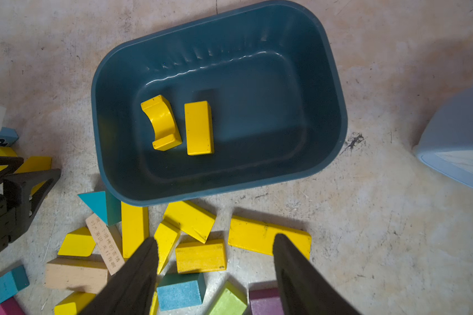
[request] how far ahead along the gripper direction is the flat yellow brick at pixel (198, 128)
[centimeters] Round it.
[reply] Looks like 14 cm.
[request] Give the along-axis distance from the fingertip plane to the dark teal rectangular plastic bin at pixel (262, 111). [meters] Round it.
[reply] The dark teal rectangular plastic bin at pixel (262, 111) is 0.17 m ahead.
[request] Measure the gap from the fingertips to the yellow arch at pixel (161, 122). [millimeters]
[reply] About 174 mm from the yellow arch at pixel (161, 122).
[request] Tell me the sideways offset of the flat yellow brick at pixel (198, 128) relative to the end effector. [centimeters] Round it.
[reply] I'd say 2 cm to the left.
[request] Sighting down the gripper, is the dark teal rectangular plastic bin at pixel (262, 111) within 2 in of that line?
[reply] No.
